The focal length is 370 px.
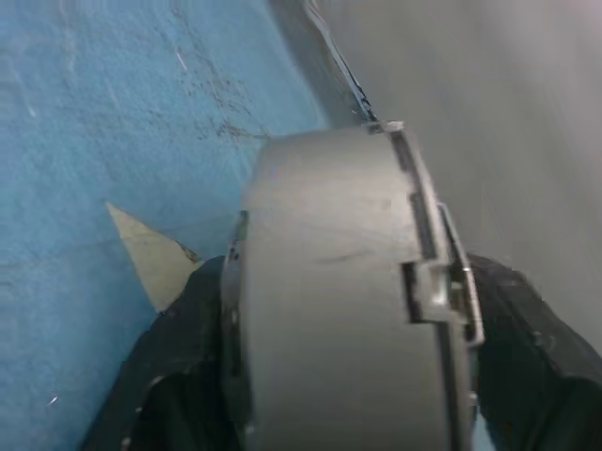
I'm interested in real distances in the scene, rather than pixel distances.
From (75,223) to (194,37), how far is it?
6.37 inches

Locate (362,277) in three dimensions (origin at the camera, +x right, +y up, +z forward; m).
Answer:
(0.010, -0.008, 0.059)

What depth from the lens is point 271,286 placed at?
0.061 metres

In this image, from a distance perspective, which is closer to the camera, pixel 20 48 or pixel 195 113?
pixel 20 48

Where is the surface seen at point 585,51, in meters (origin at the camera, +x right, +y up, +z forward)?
(0.347, 0.222, 0.442)

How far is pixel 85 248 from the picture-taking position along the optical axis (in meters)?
0.086

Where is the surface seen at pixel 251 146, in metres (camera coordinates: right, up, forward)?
(-0.027, 0.046, 0.200)

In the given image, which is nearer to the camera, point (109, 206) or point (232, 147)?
point (109, 206)

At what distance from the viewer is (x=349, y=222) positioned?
0.064 m

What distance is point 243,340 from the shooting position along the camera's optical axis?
61 millimetres

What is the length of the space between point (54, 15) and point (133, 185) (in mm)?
64

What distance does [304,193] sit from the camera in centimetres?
6.8

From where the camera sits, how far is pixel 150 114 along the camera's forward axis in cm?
13.5

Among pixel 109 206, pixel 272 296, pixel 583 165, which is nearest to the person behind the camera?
pixel 272 296

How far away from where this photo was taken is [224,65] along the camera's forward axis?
22.7 cm

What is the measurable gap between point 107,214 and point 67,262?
0.065 feet

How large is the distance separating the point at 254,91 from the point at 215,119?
84 mm

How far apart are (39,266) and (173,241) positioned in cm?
4.1

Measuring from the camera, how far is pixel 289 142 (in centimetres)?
7.9

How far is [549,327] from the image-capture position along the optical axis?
0.213 ft

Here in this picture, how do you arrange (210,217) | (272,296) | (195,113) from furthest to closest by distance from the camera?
(195,113) → (210,217) → (272,296)

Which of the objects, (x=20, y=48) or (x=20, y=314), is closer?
(x=20, y=314)

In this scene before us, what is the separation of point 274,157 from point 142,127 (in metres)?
0.075
